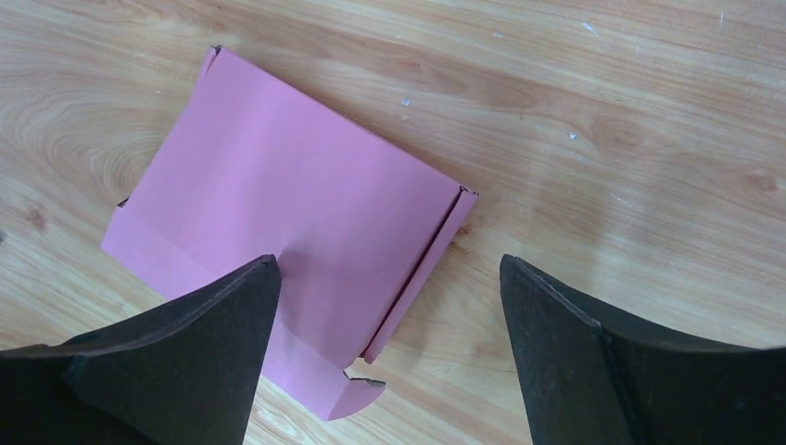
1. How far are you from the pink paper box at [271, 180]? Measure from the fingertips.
0.053m.
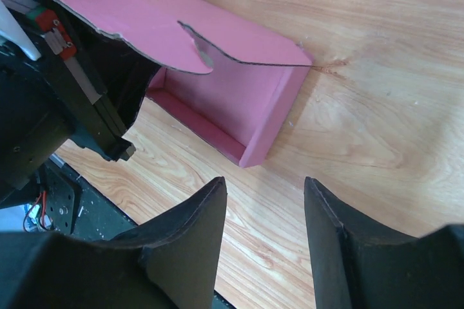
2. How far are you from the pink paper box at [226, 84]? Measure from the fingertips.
0.095m.
